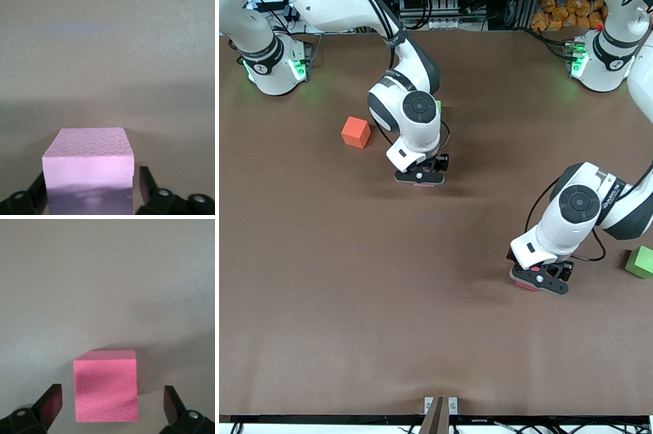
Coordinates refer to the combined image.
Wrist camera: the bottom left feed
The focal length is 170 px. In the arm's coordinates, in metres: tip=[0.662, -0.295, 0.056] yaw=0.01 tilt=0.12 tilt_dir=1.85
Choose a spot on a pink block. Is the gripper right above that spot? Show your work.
Pink block: pixel (106, 385)
Where the gripper would land: (113, 393)
Error right in the picture ≈ -0.006 m
Error up in the picture ≈ 0.008 m
Picture right, in the arm's axes = (cos(yaw), sin(yaw)) = (cos(0.01), sin(0.01)) = (1.000, 0.010)
Picture up, in the arm's axes = (-sin(yaw), cos(yaw)) = (-0.010, 1.000)
Move = error right · picture right + error up · picture up = -0.006 · (1.000, 0.010) + 0.008 · (-0.010, 1.000) = (-0.006, 0.008) m
Goal = tip + move = (0.662, -0.295) + (-0.006, 0.008) = (0.656, -0.287) m
Length of the move = √((-0.006)² + 0.008²) = 0.010 m
Lined up (within 0.02 m)? 0.010 < 0.02, so yes
